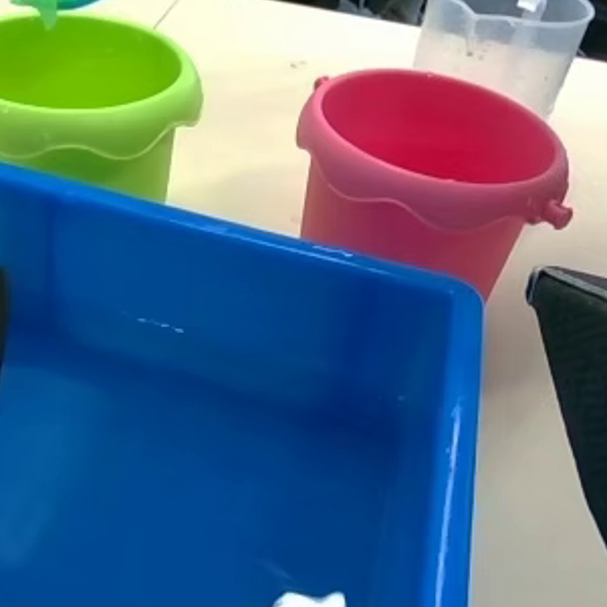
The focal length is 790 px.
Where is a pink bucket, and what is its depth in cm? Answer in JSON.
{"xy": [476, 160], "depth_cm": 36.3}
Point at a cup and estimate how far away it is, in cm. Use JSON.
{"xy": [499, 29], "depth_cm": 39.9}
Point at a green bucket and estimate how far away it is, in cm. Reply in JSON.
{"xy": [59, 89], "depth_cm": 37.2}
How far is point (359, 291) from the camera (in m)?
0.26
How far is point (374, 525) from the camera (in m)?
0.25
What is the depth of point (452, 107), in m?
0.36
